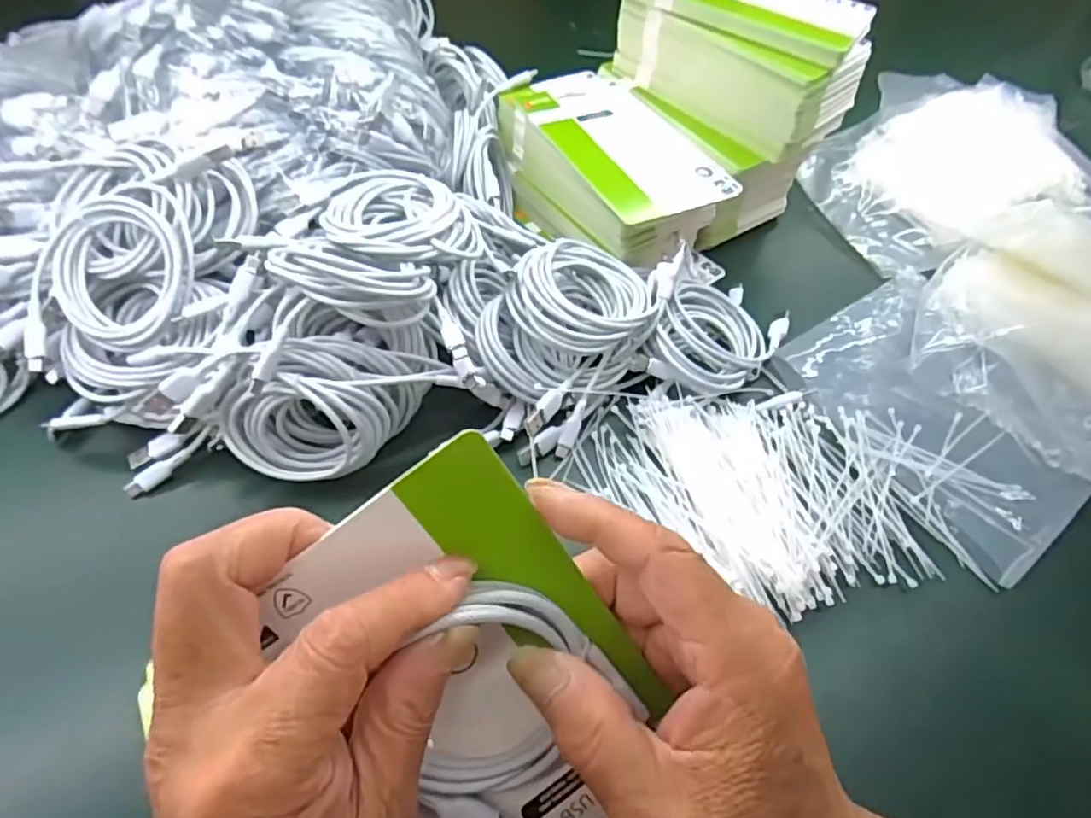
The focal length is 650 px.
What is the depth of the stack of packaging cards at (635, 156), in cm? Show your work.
Opposite edges: (504, 93), (691, 244)
Physical span: about 20.2 cm
Span in the image = sqrt((691 - 504)^2 + (244 - 93)^2) = 240 px
Distance = focal length * physical span / span in the image = 650 * 20.2 / 240 = 54.7 cm
